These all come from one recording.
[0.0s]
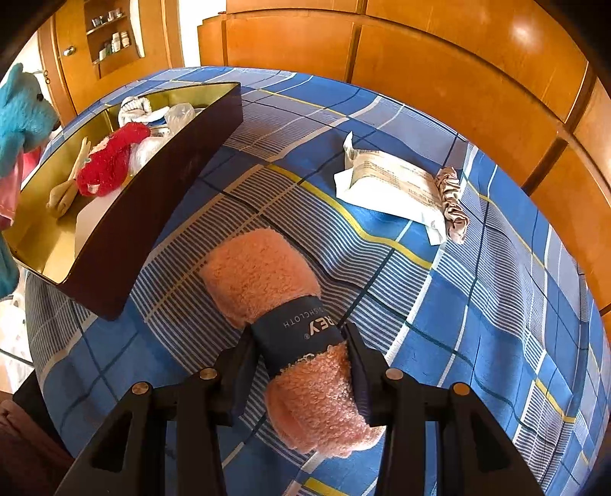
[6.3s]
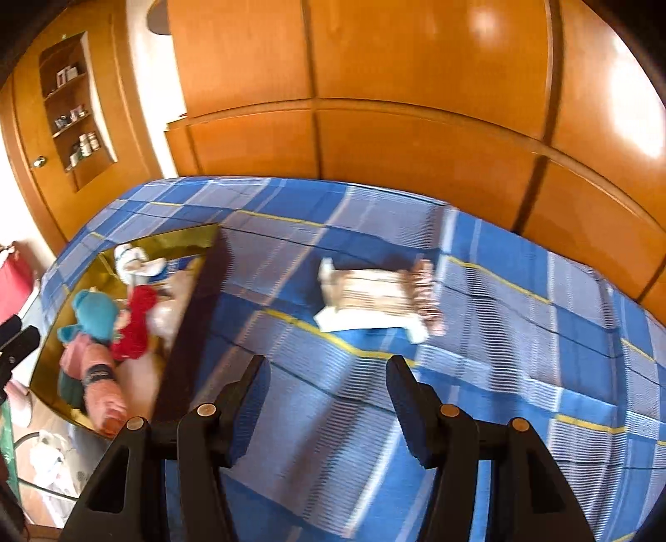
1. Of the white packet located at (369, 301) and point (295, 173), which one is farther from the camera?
Point (295, 173).
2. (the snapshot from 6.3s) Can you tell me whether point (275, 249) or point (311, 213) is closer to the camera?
Point (275, 249).
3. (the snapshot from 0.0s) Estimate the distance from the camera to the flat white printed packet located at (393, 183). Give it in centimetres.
Roughly 15.4 cm.
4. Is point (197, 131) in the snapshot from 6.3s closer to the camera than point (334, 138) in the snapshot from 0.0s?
No.
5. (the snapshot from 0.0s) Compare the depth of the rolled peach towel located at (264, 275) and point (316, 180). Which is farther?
Point (316, 180).
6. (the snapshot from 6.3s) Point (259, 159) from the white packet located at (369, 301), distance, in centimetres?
Roughly 43.0 cm.
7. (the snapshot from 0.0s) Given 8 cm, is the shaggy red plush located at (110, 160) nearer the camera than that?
No.
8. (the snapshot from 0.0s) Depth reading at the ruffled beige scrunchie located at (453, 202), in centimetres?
Roughly 14.4 cm.
